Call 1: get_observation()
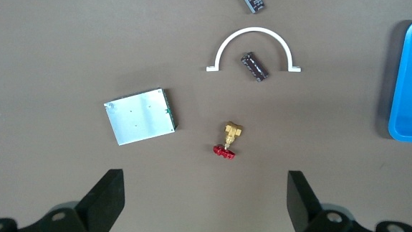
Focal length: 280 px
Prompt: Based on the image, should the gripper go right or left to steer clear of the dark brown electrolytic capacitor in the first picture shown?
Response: Left.

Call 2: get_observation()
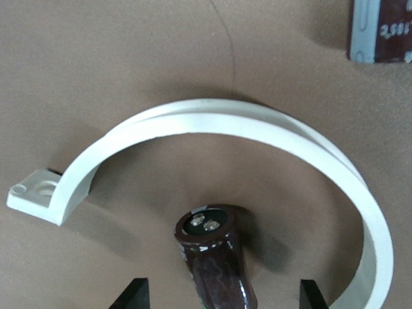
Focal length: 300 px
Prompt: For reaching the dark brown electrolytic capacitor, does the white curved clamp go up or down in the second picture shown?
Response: Down.

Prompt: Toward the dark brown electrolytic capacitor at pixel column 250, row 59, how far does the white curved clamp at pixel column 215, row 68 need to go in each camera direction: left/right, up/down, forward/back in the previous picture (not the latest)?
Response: Right by 2.9 inches, up by 0.7 inches, back by 0.2 inches.

